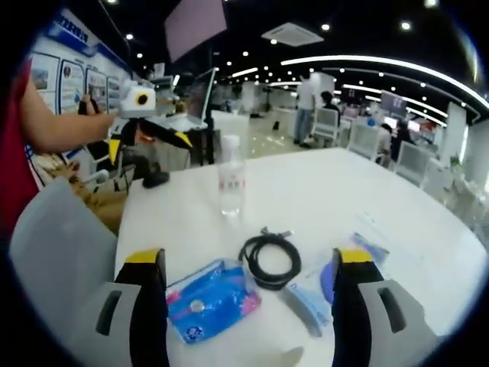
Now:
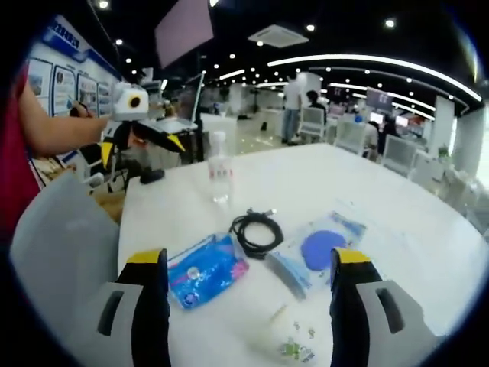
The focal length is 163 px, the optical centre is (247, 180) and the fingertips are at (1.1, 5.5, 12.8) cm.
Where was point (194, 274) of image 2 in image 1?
[198, 308]
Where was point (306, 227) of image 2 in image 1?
[326, 251]
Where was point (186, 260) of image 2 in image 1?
[189, 289]
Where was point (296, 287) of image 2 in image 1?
[313, 324]
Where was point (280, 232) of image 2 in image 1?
[298, 258]
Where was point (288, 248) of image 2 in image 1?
[306, 279]
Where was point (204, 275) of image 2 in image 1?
[209, 308]
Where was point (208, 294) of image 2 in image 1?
[213, 329]
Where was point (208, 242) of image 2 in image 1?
[215, 268]
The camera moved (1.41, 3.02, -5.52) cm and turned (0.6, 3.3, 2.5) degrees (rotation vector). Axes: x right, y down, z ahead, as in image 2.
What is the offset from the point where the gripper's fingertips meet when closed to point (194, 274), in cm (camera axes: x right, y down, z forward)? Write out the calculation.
Same point in image 1: (198, 308)
Lens distortion: too large to triangulate
Depth by eye ≈ 20.3 cm
Right of the camera ≈ -8.0 cm
Down from the camera ≈ 14.0 cm
Offset = (right, down, depth) − fingertips = (-8.0, 14.0, 20.3) − (1.1, 5.5, 12.8) = (-9.1, 8.5, 7.5) cm
Between the fingers? no
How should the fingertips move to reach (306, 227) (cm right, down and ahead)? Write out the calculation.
Same point in image 1: (326, 251)
Lens distortion: too large to triangulate
Depth by eye ≈ 32.0 cm
Right of the camera ≈ 12.3 cm
Down from the camera ≈ 9.9 cm
Offset = (right, down, depth) − fingertips = (12.3, 9.9, 32.0) − (1.1, 5.5, 12.8) = (11.2, 4.4, 19.2) cm
Between the fingers? no
